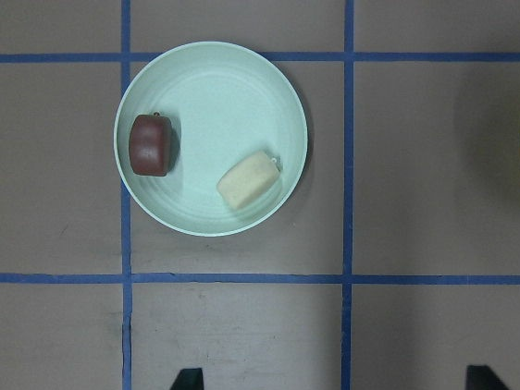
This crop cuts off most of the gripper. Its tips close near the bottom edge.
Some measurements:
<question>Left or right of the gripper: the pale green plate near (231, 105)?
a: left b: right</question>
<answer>a: left</answer>
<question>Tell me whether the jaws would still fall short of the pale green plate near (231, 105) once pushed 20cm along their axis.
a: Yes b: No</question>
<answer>a: Yes</answer>
